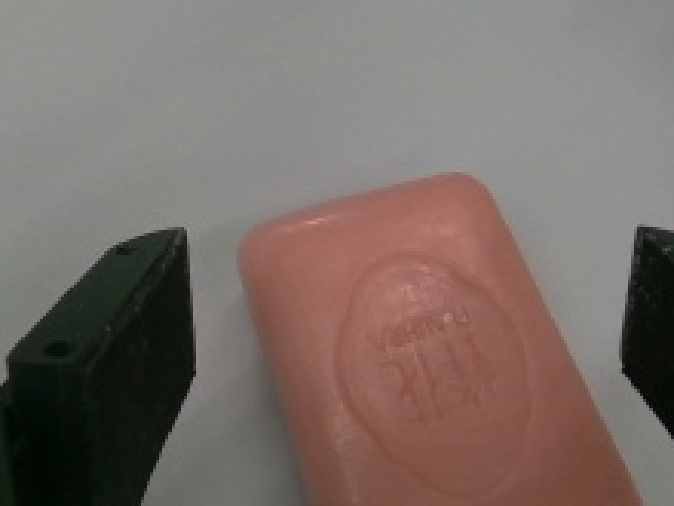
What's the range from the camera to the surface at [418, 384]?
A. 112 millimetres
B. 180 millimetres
A

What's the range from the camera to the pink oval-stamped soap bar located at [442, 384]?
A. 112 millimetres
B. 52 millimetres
A

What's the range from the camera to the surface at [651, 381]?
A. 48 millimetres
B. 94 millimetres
B

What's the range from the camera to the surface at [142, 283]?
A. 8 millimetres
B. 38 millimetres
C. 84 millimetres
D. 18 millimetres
C

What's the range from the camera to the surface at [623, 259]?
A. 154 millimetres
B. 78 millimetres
A

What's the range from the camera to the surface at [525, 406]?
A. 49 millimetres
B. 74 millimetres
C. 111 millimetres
C

